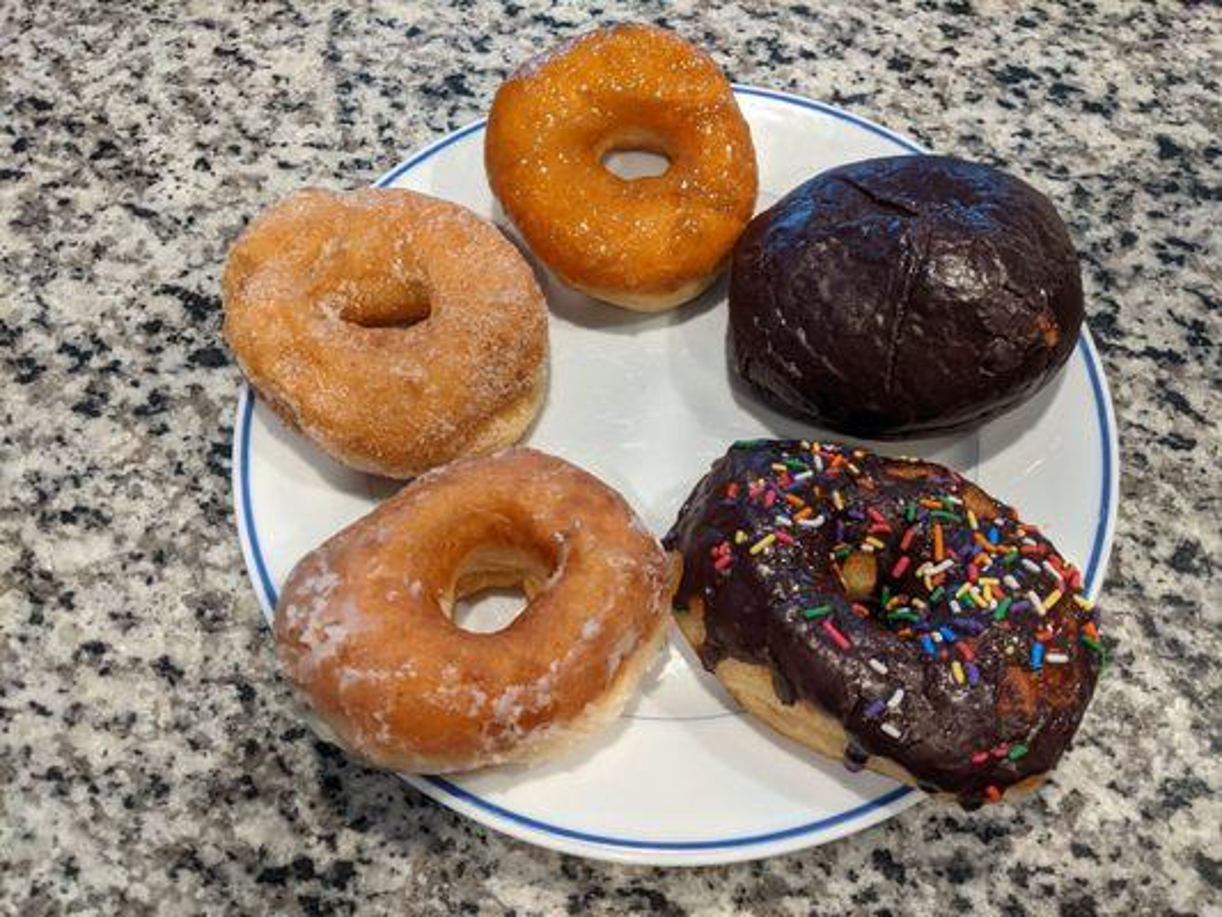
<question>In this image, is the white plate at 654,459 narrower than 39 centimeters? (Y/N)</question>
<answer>Y</answer>
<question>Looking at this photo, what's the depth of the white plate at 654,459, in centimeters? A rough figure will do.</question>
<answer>54 centimeters</answer>
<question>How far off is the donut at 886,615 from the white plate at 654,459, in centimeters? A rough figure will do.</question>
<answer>9 centimeters</answer>
